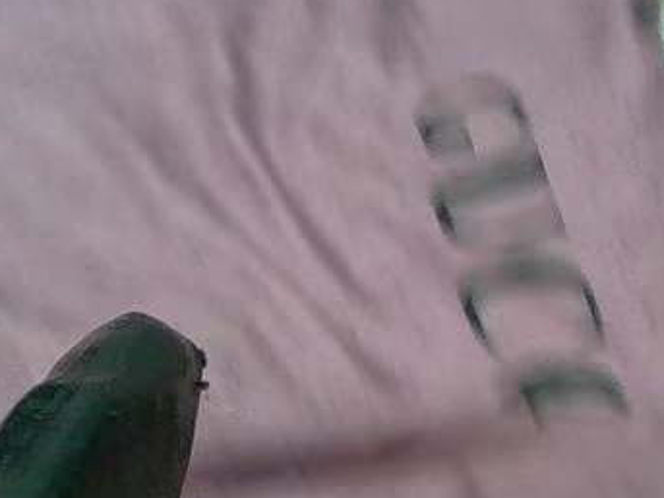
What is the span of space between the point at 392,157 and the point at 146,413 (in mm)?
215

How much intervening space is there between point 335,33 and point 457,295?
0.558ft

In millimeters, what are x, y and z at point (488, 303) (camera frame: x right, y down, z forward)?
(42, 15, 211)

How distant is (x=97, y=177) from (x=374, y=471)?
0.166 m

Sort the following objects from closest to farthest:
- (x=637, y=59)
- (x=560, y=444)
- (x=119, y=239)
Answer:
(x=560, y=444), (x=119, y=239), (x=637, y=59)

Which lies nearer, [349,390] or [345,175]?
[349,390]

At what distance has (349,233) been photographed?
255mm

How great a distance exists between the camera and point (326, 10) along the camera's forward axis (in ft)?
1.203

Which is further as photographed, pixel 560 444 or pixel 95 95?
pixel 95 95

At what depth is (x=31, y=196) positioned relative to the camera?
28.3cm

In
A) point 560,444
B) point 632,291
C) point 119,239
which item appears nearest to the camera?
point 560,444

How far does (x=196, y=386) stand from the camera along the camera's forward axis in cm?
10.1

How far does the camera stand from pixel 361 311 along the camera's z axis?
0.218 m

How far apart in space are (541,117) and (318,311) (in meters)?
0.119

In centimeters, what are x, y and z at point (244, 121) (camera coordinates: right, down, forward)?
(-3.2, -4.7, 30.9)

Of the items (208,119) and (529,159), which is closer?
(529,159)

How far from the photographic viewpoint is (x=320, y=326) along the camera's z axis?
215 mm

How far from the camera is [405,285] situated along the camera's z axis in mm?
227

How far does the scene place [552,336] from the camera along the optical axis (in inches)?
7.63

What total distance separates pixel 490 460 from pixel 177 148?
0.174 meters

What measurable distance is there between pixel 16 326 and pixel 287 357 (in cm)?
8.2

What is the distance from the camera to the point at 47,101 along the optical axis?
0.331 meters

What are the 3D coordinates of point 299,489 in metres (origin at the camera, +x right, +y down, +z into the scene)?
(-0.007, 0.050, 0.162)
